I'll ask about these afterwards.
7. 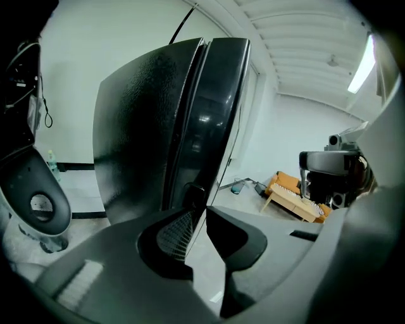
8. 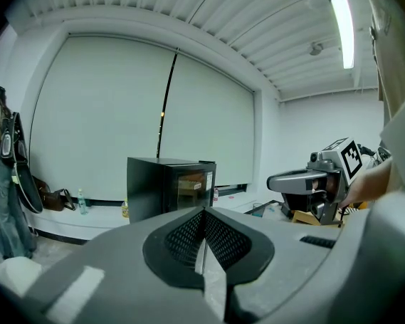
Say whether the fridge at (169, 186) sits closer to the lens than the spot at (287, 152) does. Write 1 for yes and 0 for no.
1
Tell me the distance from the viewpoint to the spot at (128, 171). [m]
0.56
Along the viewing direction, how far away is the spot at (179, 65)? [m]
1.18
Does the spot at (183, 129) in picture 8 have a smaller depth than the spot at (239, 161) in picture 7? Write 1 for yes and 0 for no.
1
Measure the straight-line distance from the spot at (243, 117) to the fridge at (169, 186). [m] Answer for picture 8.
1.94
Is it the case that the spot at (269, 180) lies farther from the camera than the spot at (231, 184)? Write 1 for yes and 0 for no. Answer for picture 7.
1
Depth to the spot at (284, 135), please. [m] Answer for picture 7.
2.06
